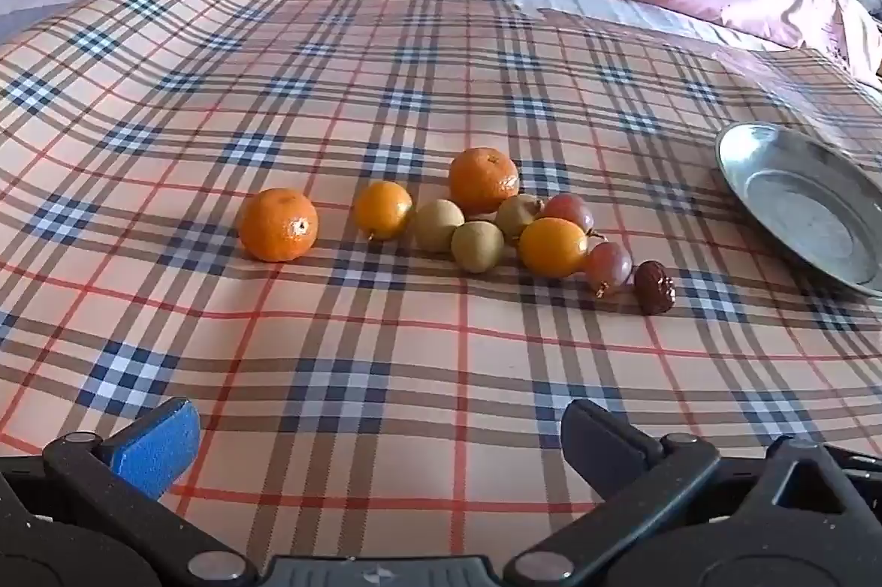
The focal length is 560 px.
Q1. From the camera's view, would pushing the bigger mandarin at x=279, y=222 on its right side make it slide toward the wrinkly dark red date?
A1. No

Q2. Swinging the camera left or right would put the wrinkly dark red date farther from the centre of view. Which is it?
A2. Left

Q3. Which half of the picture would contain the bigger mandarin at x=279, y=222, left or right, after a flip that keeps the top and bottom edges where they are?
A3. Right

